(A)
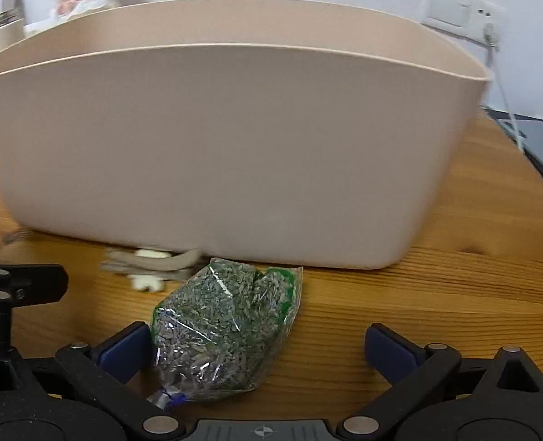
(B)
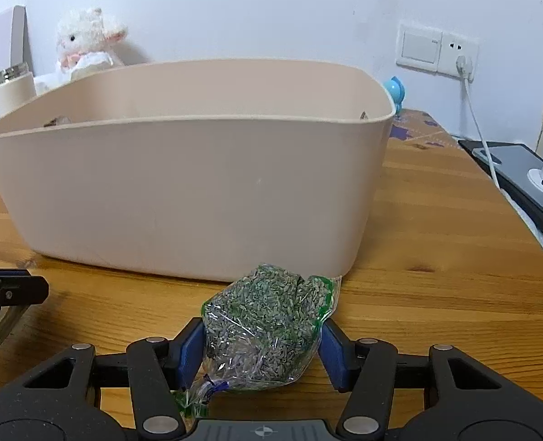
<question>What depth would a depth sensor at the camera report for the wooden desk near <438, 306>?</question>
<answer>21.3 cm.</answer>
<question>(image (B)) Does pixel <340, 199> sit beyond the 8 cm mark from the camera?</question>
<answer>Yep.</answer>
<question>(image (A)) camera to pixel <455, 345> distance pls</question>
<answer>15.3 cm.</answer>
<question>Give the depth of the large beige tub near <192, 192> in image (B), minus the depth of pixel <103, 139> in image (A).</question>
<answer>4.5 cm.</answer>
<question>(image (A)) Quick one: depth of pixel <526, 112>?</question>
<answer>56.9 cm.</answer>
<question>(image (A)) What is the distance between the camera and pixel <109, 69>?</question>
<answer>10.2 cm.</answer>
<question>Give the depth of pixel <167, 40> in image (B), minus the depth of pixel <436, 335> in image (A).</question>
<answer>42.7 cm.</answer>
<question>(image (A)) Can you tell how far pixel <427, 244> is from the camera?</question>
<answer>20.8 cm.</answer>
